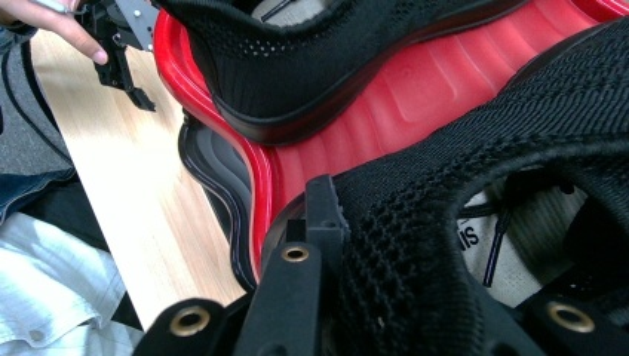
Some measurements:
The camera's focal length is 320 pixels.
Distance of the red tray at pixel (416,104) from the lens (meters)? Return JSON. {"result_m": 0.215}
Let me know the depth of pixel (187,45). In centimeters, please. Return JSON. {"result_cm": 22.2}
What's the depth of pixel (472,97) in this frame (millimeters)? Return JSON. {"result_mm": 208}
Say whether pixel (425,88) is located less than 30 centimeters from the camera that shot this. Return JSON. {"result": true}
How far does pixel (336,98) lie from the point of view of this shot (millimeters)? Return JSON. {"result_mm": 190}
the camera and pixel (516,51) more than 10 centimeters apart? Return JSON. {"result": true}
